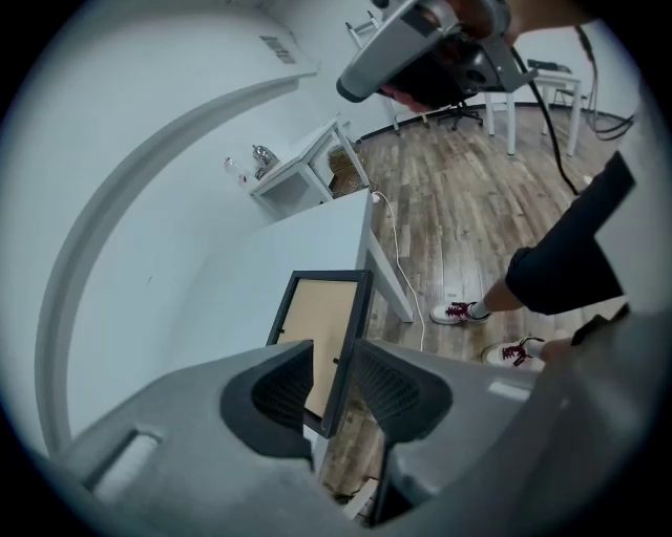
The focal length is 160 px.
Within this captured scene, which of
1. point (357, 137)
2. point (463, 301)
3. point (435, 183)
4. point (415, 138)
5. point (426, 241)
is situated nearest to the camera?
point (463, 301)

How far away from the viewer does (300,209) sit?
1.396m

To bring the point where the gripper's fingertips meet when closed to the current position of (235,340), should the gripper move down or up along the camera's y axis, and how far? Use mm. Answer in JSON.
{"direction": "down", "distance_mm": 96}

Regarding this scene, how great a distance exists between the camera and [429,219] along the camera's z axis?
0.974m

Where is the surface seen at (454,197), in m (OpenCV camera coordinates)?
(0.868, -0.506, 0.945)

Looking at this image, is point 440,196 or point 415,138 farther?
point 415,138

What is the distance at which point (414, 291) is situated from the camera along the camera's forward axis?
2.649ft

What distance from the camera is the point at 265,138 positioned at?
103.9cm

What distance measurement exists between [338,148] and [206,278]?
6.731ft

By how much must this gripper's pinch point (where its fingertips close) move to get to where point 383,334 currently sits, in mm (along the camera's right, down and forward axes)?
(243, 304, 661)

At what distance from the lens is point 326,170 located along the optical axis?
1.845 meters

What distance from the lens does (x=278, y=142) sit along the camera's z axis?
3.832 ft

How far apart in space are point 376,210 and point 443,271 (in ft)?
2.503

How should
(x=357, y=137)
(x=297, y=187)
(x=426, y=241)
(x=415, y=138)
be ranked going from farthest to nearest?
(x=357, y=137) → (x=415, y=138) → (x=297, y=187) → (x=426, y=241)

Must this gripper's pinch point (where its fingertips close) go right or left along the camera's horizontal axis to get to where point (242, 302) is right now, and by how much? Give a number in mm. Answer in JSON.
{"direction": "left", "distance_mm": 218}

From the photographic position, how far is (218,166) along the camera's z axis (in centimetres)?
76.6

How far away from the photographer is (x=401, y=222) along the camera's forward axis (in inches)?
42.71

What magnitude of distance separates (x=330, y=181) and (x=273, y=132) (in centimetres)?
93.1

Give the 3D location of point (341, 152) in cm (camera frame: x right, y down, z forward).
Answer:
(7.0, -140.0, 168.7)

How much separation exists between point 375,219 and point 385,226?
0.430 feet

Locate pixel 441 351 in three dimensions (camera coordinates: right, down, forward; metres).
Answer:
(0.483, 0.394, 0.591)

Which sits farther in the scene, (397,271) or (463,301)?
(397,271)

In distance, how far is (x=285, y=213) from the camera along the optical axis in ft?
4.061

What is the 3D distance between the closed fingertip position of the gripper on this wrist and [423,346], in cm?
74.8

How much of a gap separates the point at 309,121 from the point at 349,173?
84.8cm

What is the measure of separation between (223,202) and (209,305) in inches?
28.46
